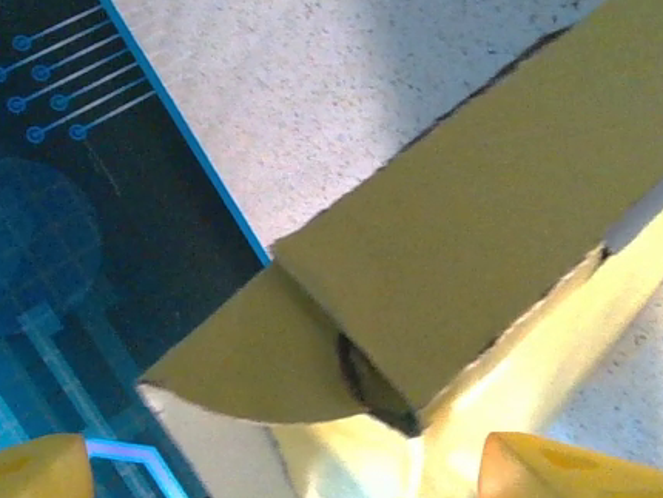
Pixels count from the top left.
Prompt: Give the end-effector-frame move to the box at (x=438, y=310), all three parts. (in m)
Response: 0.021 m right, 0.028 m up, 0.001 m forward

